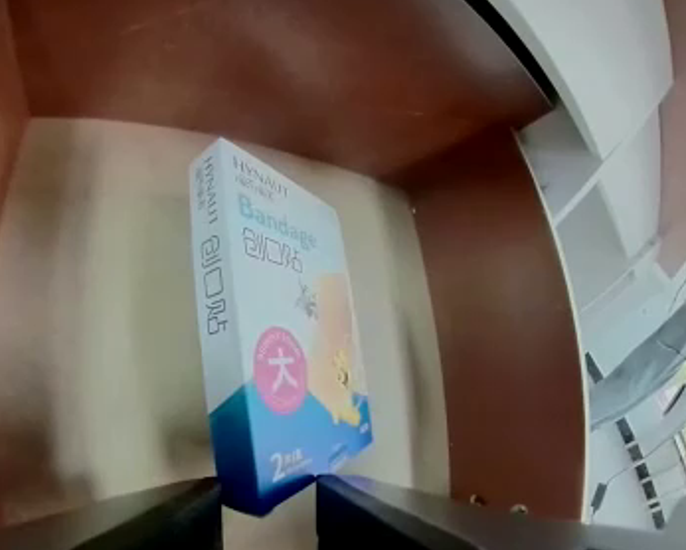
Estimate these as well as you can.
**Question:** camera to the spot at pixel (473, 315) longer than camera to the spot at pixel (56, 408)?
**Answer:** Yes.

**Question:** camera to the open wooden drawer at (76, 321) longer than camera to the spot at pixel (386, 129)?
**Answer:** No.

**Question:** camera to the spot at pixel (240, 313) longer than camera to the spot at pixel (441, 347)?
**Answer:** No.

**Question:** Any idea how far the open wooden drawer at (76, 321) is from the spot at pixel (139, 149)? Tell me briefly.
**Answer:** Around 0.079 meters, point to point.

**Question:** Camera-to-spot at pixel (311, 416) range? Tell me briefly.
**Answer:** I'd estimate 0.095 meters.

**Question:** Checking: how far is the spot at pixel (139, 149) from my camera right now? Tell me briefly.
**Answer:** I'd say 0.111 meters.

